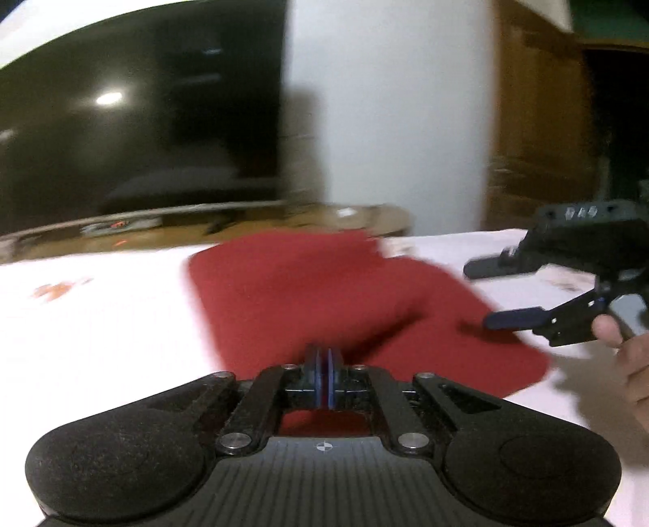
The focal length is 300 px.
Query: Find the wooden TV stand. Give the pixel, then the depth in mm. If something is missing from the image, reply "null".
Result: 171,234, 800mm
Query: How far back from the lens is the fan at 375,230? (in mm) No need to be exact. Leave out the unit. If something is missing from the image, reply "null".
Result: null
